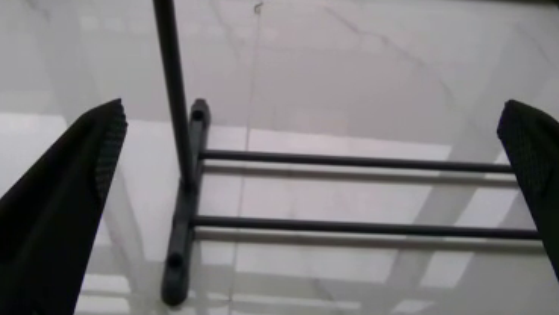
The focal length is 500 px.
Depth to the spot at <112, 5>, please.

Estimated at 1225 mm.

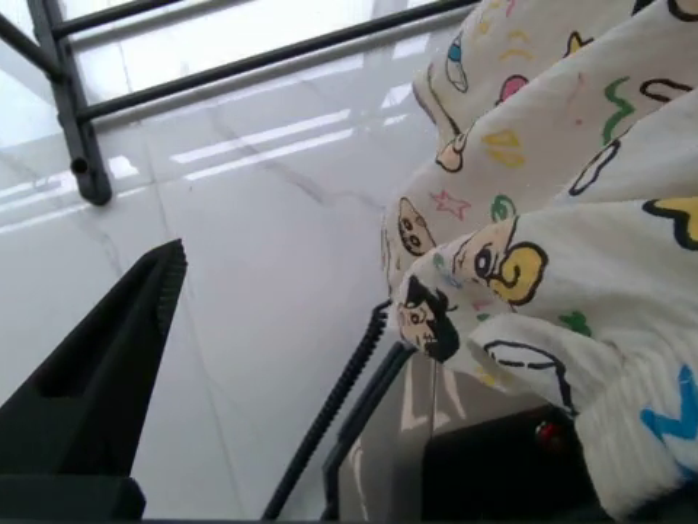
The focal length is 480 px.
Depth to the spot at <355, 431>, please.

Estimated at 483 mm.

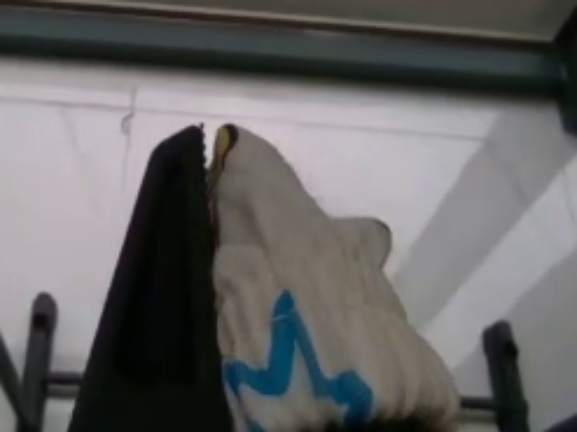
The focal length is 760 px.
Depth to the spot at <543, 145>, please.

Estimated at 1554 mm.

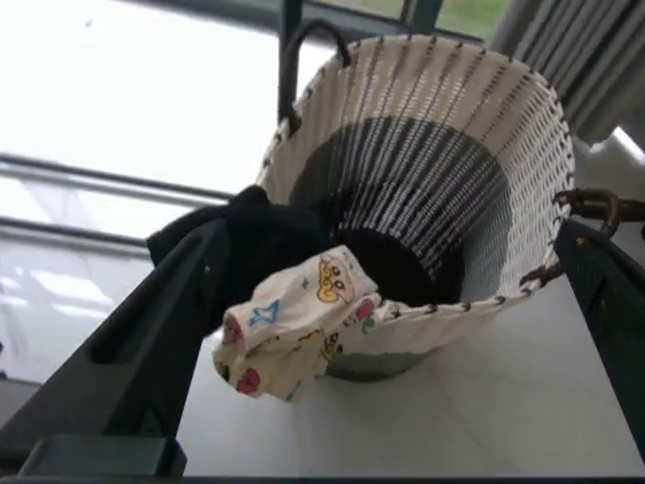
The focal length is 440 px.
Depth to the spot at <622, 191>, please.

Estimated at 1114 mm.

